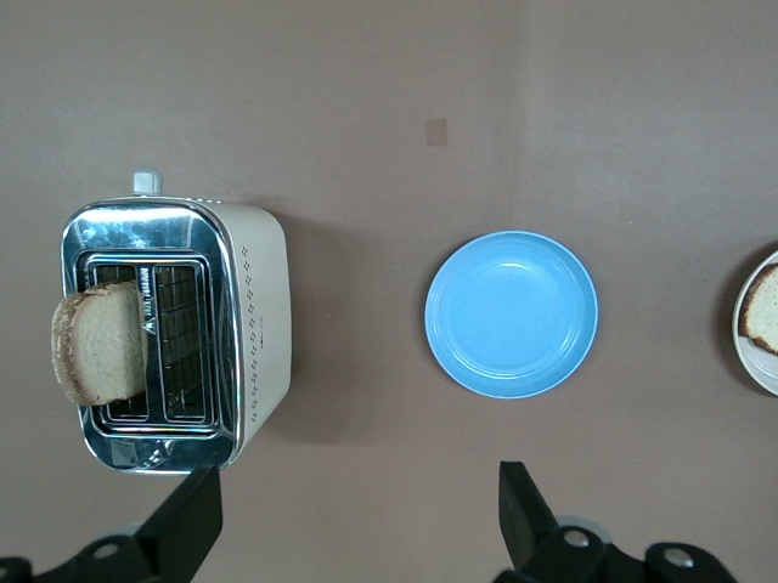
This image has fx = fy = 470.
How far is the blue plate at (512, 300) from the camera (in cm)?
54.1
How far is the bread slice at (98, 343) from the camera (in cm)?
38.9
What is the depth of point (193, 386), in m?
0.429
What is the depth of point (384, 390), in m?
0.588
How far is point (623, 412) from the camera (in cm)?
57.7
